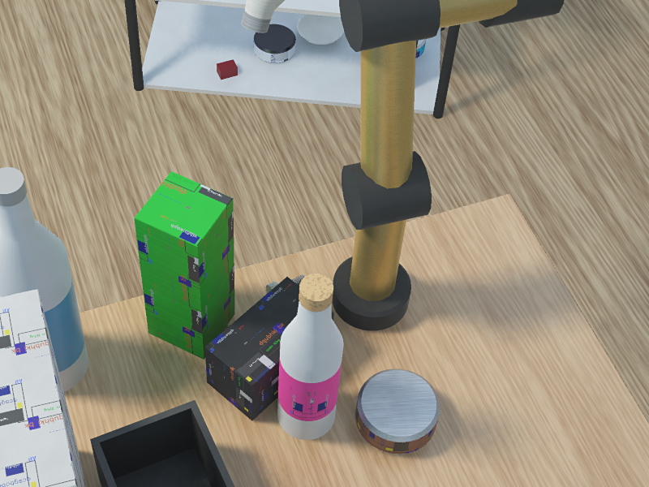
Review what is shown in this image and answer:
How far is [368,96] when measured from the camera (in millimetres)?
1081

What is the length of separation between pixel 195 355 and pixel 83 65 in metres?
1.249

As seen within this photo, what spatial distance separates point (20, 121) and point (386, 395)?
1.302m

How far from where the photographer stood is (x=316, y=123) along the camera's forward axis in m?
2.311

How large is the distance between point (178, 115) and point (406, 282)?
1.111 meters

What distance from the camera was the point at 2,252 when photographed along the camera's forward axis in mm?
1068

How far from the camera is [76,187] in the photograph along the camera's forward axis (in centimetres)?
218.6

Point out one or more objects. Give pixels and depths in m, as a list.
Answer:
- bottle (43,271): 1.083 m
- box (253,351): 1.194 m

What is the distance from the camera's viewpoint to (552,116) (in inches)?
92.75

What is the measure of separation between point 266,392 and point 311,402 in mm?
71

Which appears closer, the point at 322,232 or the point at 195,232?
the point at 195,232

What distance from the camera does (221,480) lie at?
3.620 feet

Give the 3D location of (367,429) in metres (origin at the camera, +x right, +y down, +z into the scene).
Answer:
(0.043, 0.188, 1.199)

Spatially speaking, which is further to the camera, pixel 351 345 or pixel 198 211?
pixel 351 345

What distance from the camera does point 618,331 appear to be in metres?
2.055

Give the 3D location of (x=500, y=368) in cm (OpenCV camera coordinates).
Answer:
(18.9, 13.5, 128.1)

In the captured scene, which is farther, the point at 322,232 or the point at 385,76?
the point at 322,232

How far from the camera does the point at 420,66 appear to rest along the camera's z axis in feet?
7.895
